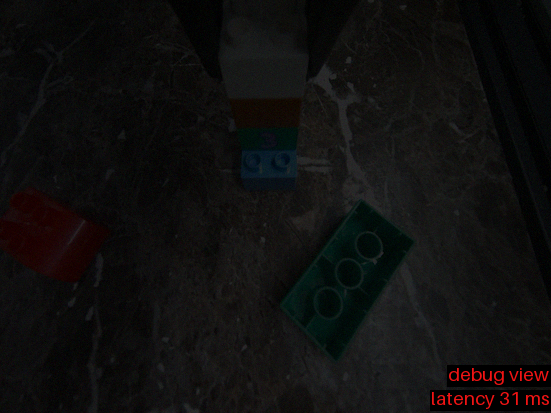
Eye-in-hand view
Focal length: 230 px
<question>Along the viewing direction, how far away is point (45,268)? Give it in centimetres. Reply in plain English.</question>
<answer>It's about 11.7 cm away.</answer>
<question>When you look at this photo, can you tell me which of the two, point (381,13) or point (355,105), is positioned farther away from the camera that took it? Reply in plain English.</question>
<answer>Point (381,13) is the farther one.</answer>
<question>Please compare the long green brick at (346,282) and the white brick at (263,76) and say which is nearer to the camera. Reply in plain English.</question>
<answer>Should be the white brick.</answer>
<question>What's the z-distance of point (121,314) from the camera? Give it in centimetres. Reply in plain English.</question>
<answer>12.5 cm or so.</answer>
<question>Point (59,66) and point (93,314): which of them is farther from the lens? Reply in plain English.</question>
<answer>The farther one is point (59,66).</answer>
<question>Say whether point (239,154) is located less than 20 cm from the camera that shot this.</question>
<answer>Yes</answer>
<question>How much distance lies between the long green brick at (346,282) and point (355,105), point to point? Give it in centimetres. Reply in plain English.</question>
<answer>It comes to 11.5 cm.</answer>
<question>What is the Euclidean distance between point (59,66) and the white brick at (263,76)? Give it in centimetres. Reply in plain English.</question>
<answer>They're about 21.0 cm apart.</answer>
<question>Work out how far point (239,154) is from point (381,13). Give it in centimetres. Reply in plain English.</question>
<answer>approx 16.6 cm</answer>
